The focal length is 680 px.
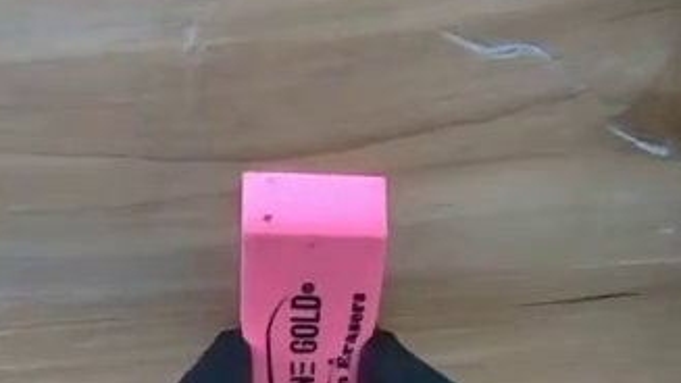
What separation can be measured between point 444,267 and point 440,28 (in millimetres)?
35

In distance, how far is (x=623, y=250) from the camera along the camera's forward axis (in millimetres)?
110

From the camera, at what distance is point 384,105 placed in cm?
9.6

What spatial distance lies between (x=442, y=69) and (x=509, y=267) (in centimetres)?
3.3

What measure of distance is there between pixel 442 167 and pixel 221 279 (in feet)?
0.120

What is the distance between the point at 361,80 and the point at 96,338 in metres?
0.056

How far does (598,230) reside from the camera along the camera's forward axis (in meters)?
0.108

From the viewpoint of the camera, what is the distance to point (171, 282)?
100 millimetres

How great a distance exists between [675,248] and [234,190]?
0.225 feet

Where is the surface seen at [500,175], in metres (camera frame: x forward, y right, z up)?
(0.102, 0.023, 0.002)

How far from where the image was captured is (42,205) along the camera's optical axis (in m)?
0.093

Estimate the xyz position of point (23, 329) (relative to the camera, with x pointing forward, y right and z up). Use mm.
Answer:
(98, -49, -22)

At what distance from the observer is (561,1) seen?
9.6cm

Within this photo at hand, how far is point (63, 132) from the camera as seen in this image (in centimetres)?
9.0

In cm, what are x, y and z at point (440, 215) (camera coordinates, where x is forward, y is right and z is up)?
(10.3, 1.4, -0.4)

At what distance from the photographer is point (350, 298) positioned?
0.311 feet

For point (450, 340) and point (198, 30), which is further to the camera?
point (450, 340)

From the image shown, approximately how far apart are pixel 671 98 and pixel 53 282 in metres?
0.093

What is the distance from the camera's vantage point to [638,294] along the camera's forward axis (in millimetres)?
113
